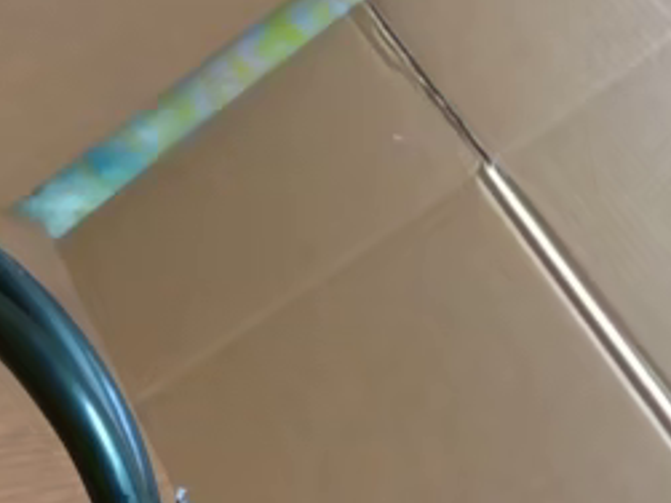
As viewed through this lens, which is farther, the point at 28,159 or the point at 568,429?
the point at 28,159

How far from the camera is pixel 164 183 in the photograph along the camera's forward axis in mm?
924

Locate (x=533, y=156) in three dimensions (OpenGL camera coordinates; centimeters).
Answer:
(16.9, 8.4, -82.0)

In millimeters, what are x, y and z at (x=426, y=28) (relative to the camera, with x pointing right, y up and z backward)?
(82, 214, -866)

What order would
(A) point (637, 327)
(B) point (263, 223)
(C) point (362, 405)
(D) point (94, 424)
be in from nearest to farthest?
1. (D) point (94, 424)
2. (A) point (637, 327)
3. (C) point (362, 405)
4. (B) point (263, 223)

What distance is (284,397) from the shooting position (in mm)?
851

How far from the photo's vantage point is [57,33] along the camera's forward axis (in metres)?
0.70

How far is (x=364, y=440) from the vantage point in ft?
2.70

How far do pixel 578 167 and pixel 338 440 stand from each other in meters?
0.32

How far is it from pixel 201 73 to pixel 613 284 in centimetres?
43.6

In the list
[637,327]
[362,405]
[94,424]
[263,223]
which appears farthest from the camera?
[263,223]

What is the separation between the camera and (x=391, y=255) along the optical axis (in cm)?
84.2

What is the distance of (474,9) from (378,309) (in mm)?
295

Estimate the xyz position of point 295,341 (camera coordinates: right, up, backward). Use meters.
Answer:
(-0.042, -0.087, -0.856)

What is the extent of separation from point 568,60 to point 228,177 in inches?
13.23

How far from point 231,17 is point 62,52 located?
6.91 inches

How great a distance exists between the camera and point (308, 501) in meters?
0.83

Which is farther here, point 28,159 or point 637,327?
point 28,159

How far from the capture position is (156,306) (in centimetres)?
90.5

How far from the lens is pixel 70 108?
80.4 centimetres

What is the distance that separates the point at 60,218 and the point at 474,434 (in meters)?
0.49

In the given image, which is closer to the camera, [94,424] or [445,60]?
[94,424]

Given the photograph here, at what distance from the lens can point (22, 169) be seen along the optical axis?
848mm
